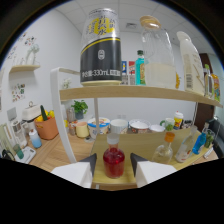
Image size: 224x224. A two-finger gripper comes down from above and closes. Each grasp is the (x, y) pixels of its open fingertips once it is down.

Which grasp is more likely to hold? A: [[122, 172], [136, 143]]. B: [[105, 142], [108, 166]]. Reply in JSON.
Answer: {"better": "B", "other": "misses"}

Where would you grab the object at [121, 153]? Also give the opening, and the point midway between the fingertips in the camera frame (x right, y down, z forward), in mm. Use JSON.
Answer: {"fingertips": [[102, 155], [123, 149]], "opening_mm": 35, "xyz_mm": [2, 61, 123]}

